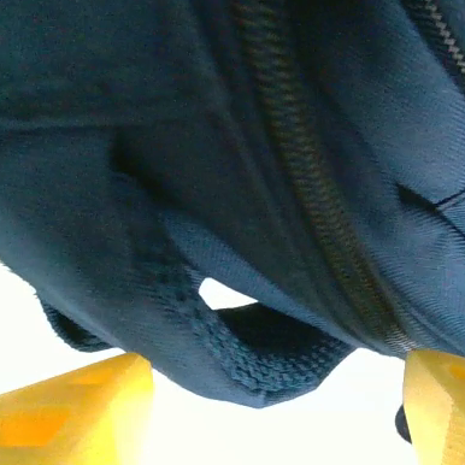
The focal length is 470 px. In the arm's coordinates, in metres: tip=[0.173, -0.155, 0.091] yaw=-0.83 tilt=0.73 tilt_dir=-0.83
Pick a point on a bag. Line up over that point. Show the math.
Bag: pixel (443, 201)
Going straight down, the gripper lands at: (113, 230)
Error right in the picture ≈ 0.038 m
Error up in the picture ≈ 0.029 m
Picture right, in the arm's axes = (cos(yaw), sin(yaw)) = (cos(-0.83), sin(-0.83)) = (0.675, -0.738)
Picture up, in the arm's axes = (-sin(yaw), cos(yaw)) = (0.738, 0.675)
Move = error right × picture right + error up × picture up = 0.038 × (0.675, -0.738) + 0.029 × (0.738, 0.675) = (0.047, -0.008) m
Target = tip + move = (0.173, -0.155) + (0.047, -0.008) = (0.220, -0.163) m
Length of the move = √(0.047² + (-0.008)²) = 0.048 m
Lined up before the move (within 0.02 m)? 0.048 ≥ 0.02, so no
